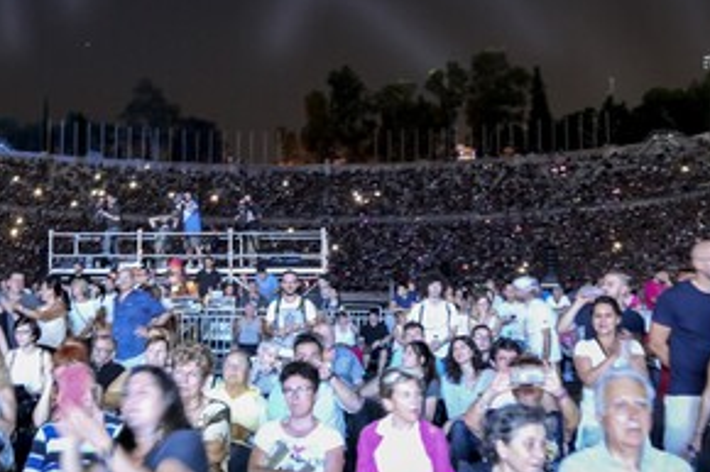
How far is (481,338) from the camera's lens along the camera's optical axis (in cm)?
915

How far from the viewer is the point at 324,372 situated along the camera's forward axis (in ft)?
22.1

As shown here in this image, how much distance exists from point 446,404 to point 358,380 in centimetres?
97

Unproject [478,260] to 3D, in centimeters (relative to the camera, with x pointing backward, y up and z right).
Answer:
(-3448, -101, 513)

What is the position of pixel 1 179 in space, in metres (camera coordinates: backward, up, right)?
(-32.58, 2.42, -15.33)

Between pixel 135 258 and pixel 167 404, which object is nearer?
pixel 167 404

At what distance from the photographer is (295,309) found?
10.9 m

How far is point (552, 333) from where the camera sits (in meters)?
10.0

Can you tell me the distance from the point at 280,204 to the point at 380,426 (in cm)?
3257

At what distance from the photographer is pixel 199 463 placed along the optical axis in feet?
11.5

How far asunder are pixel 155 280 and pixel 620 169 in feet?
94.9

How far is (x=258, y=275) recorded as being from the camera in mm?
15500

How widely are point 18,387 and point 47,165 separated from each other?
97.3 feet

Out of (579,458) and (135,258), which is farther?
(135,258)

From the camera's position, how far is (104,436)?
3147 millimetres

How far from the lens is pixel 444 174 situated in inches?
1574

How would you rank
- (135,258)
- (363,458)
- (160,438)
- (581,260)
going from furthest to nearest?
(581,260), (135,258), (363,458), (160,438)

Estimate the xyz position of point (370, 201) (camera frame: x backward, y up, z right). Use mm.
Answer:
(-38146, 1656, 669)

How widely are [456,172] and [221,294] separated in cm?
2705

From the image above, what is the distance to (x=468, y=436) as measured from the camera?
6.99 metres

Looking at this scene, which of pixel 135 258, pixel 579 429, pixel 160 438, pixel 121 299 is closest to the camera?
pixel 160 438

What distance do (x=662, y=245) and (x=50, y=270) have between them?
25.7 meters

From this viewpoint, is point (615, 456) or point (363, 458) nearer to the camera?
point (615, 456)
